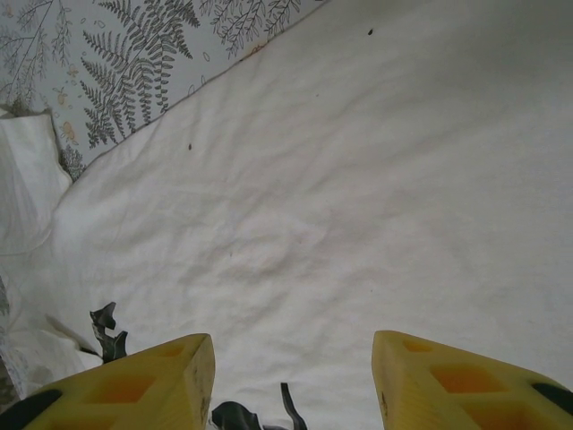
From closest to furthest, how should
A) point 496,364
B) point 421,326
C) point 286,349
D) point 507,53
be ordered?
1. point 496,364
2. point 507,53
3. point 421,326
4. point 286,349

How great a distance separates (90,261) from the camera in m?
0.343

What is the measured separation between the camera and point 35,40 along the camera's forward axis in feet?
0.980

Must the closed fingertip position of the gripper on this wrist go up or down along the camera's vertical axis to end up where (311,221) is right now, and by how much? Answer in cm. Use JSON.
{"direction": "up", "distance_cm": 3.2}

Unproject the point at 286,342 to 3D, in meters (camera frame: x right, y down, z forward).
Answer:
(-0.002, 0.087, 0.237)

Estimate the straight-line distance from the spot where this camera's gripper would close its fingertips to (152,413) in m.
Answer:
0.044

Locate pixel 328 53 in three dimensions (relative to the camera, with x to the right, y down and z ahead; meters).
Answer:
(0.019, -0.080, 0.173)

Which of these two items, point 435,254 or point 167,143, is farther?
point 167,143

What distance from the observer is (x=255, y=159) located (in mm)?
212

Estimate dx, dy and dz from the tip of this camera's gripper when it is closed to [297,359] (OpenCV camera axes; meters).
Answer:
(0.005, 0.062, 0.142)

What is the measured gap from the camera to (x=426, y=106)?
15.7 centimetres

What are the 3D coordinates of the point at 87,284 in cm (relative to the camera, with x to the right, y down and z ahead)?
(-20.9, 7.2, 35.9)

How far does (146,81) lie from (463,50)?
20.0 cm

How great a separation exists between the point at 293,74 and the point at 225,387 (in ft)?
0.796

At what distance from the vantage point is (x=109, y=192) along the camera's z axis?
297 mm

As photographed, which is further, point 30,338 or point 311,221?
point 30,338

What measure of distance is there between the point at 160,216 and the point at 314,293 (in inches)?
5.38

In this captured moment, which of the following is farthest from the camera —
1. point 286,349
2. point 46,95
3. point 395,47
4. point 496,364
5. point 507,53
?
point 46,95

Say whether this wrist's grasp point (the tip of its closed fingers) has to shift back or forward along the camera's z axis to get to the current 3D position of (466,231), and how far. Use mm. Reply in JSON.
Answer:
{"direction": "forward", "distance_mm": 68}

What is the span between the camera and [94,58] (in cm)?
26.5

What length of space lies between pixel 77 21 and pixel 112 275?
21.5cm

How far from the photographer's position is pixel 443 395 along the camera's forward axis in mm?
60

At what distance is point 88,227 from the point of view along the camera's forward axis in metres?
0.329

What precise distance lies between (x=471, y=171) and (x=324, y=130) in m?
0.074

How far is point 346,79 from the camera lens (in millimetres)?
172

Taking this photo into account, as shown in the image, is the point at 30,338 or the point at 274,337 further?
the point at 30,338

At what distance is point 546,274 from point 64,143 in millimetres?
371
